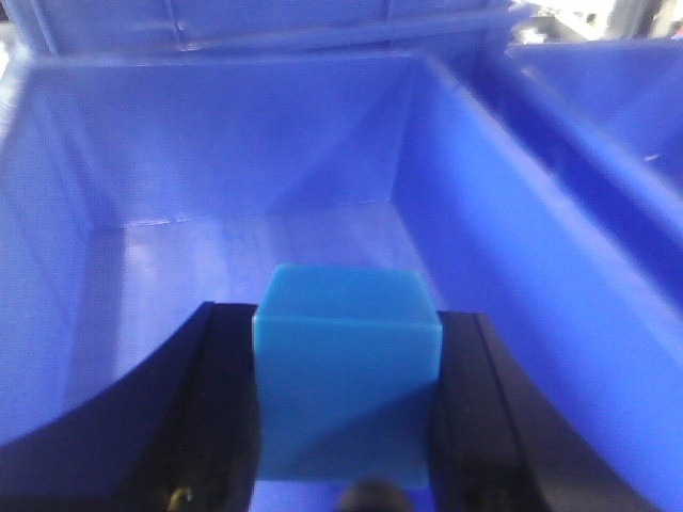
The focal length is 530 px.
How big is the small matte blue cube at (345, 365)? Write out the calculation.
Actual span ≈ 4.3 cm
Endpoints: (340, 481), (350, 267)
Span in pixels = √((350 − 340)² + (481 − 267)²) = 214 px
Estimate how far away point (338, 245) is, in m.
0.525
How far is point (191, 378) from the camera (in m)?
0.085
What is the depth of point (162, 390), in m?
0.079
